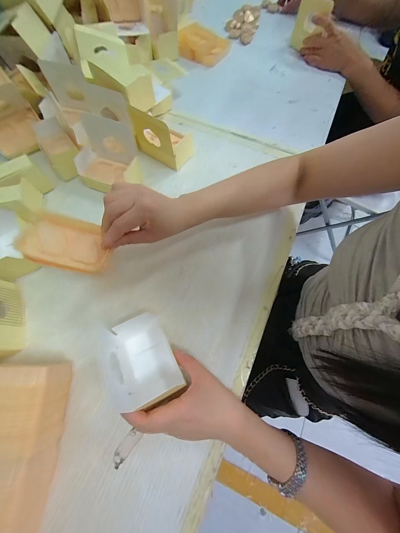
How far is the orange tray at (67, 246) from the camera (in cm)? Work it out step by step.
Endpoints: (18, 235), (109, 256)
Real size ≈ 12.3 cm
Size in the image = √((109 - 18)² + (256 - 235)²) = 93 px
Focal length ≈ 200 px
Depth = focal length × real size / size in the image = 200 × 12.3 / 93 = 26.5 cm
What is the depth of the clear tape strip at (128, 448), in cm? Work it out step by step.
Endpoints: (139, 432), (114, 468)
Real size ≈ 5.7 cm
Size in the image = √((139 - 114)² + (468 - 432)²) = 44 px
Depth = focal length × real size / size in the image = 200 × 5.7 / 44 = 25.9 cm
